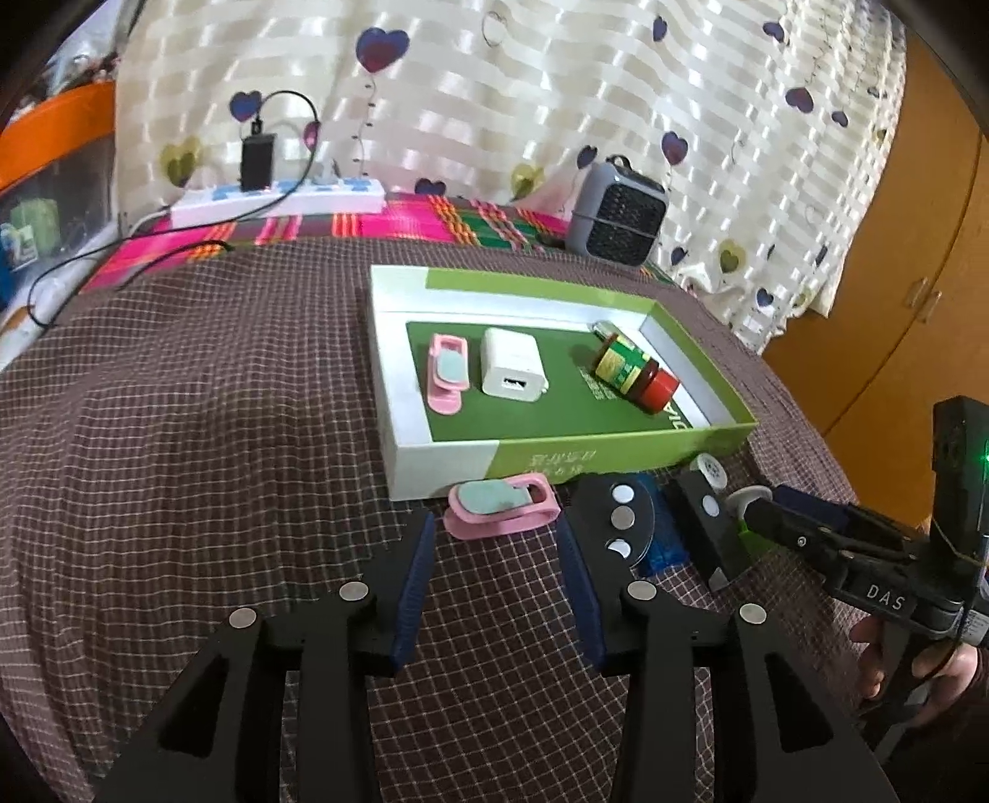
Work out which of the charger near [513, 369] and the pink clip near [502, 508] is closer to the camera.
[A] the pink clip [B] the charger
=> [A] the pink clip
Can I get the width of the charger near [513, 369]?
[A] 0.005 metres [B] 0.034 metres [C] 0.010 metres [D] 0.018 metres
=> [B] 0.034 metres
Say how far the pink clip near [502, 508] is from the charger near [513, 369].
[A] 0.039 metres [B] 0.082 metres
=> [B] 0.082 metres
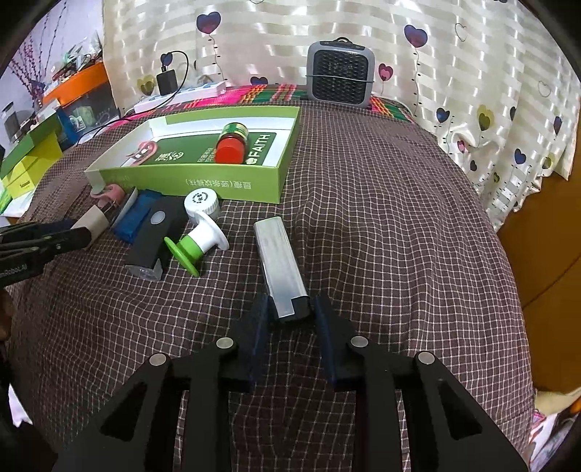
Can I get the width of the silver bar near [280, 261]?
[A] 0.009 metres [B] 0.040 metres [C] 0.019 metres [D] 0.005 metres
=> [C] 0.019 metres
